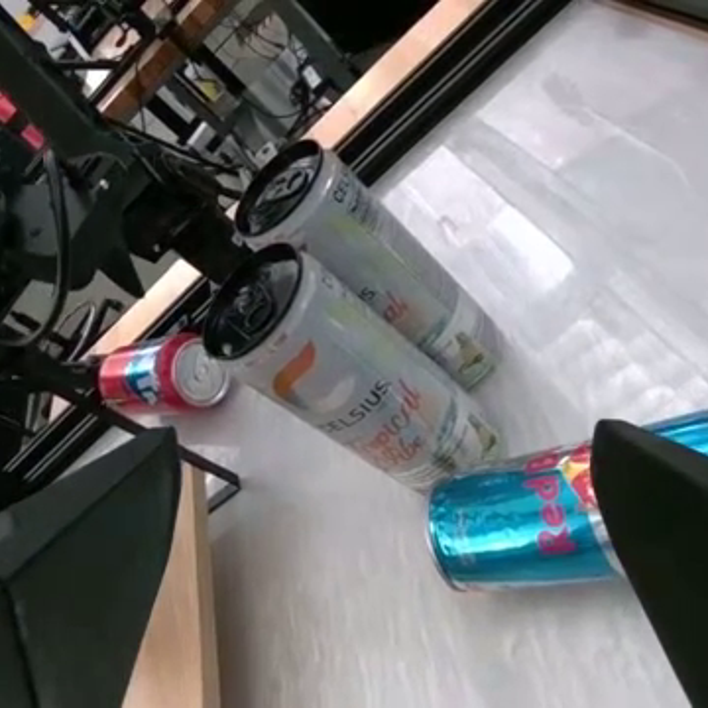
Does the red can at (162, 376) show up to the left of the hand in the frame?
[A] No
[B] Yes
=> B
Choose right or left: which side of the blue can at (516, 528) is the red can at (162, 376) on in the image?
[A] right
[B] left
=> B
Would you say the blue can at (516, 528) is farther from the viewer than the red can at (162, 376), or closer to the viewer?
[A] farther
[B] closer
=> B
Up or down: which image direction moves the gripper toward the blue can at (516, 528)?
[A] down
[B] up
=> A
On the screen, to get to the red can at (162, 376), which vertical direction does the blue can at (516, 528) need to take?
[A] up
[B] down
=> A
